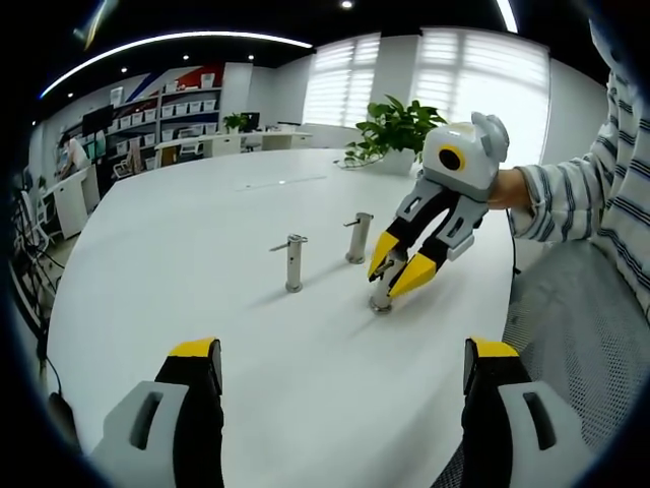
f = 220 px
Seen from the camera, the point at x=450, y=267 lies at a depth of 30.9 cm.
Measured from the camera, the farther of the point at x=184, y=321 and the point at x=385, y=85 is the point at x=385, y=85.
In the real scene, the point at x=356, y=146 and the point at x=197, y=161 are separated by 74.1 cm, point to point.
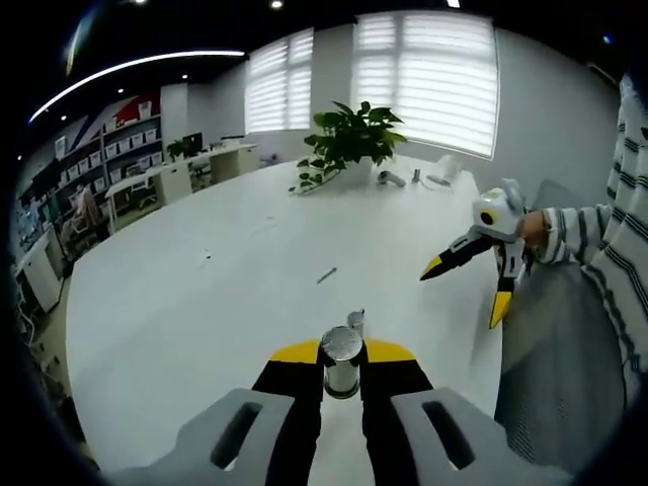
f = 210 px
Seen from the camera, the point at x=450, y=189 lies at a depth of 93.7 cm.
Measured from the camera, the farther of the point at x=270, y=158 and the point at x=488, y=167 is the point at x=270, y=158.
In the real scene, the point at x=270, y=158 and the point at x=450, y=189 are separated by 323.9 cm, point to point.
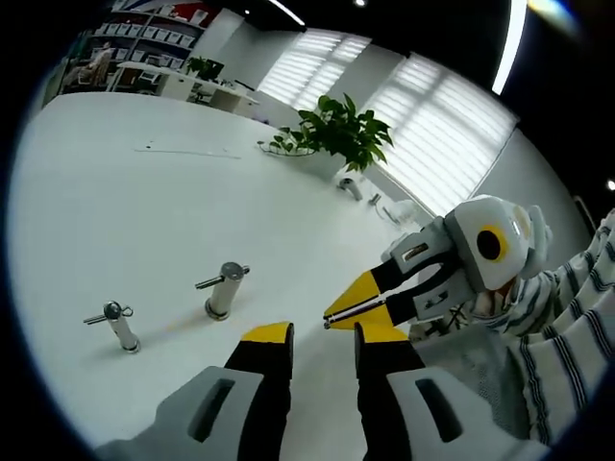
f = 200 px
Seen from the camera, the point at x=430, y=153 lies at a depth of 197.0 cm.
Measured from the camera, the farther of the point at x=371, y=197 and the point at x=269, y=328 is the point at x=371, y=197.
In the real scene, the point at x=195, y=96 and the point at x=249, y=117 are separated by 167.9 cm, point to point.
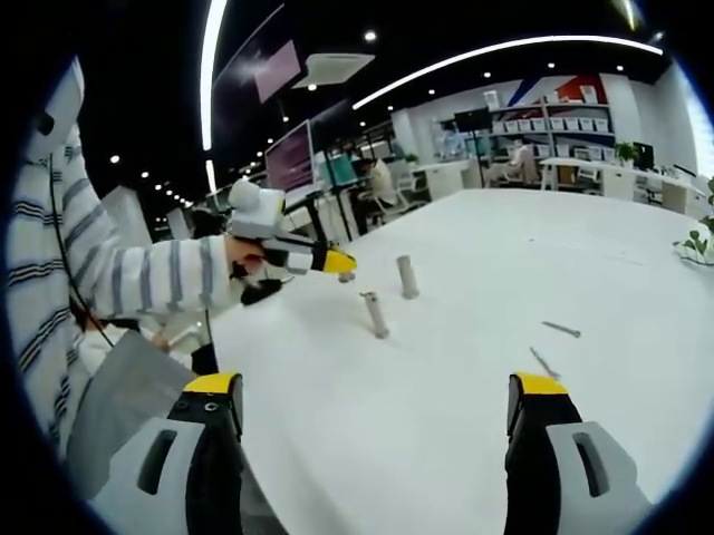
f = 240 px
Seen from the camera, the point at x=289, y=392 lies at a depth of 24.2 cm.
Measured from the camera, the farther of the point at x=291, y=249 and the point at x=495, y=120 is the point at x=495, y=120.
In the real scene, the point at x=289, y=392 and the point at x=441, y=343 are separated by 18.8 cm, point to point.
